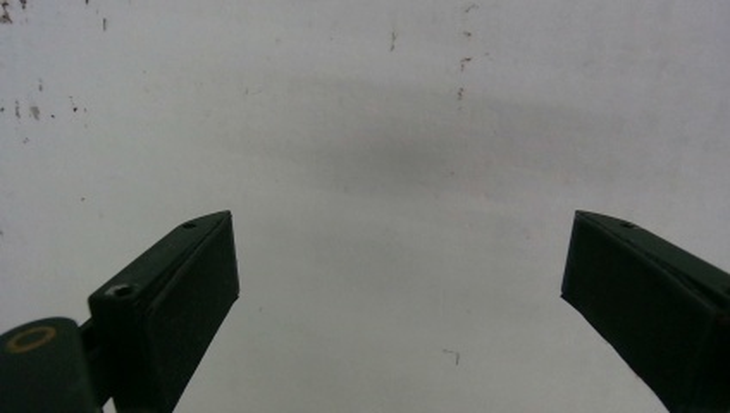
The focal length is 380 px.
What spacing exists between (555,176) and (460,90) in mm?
47

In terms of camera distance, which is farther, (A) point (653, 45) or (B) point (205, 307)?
(A) point (653, 45)

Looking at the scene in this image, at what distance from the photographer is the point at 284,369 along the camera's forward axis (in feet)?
0.57

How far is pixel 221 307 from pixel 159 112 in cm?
11.4

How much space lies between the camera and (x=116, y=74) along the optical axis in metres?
0.16

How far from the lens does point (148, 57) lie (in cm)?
16.0

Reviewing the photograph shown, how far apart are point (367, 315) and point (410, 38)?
0.11m

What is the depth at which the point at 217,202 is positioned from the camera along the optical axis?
6.54 inches

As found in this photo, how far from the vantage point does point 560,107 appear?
0.13 m

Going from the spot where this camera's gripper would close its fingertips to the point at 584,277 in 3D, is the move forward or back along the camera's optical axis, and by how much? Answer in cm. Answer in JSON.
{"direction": "back", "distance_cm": 2.5}

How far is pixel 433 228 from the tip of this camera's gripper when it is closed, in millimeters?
42

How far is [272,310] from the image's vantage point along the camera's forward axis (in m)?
0.17

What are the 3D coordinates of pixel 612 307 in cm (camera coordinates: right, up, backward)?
(5.3, -2.1, -7.9)

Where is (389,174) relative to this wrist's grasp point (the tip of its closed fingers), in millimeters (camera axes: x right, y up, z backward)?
(1, 19, -37)

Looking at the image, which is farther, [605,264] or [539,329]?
[539,329]

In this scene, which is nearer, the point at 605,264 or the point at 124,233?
the point at 605,264

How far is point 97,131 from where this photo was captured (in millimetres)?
171

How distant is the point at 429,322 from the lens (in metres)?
0.16

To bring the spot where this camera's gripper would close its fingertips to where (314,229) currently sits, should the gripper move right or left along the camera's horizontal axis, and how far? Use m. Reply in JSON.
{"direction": "left", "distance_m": 0.030}

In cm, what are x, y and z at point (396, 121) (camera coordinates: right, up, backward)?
(1.3, 3.3, -14.5)

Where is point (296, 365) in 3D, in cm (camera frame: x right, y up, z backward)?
(-3.1, -7.4, -17.4)

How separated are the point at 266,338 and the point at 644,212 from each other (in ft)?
0.54

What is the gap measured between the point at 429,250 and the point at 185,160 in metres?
0.11

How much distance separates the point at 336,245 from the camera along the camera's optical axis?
6.26 inches

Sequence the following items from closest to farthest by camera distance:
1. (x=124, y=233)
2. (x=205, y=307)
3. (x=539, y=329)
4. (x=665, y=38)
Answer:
(x=205, y=307) → (x=665, y=38) → (x=539, y=329) → (x=124, y=233)

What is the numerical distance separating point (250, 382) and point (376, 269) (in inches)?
3.45

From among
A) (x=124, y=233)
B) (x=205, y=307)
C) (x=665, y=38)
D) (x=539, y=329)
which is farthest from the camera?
(x=124, y=233)
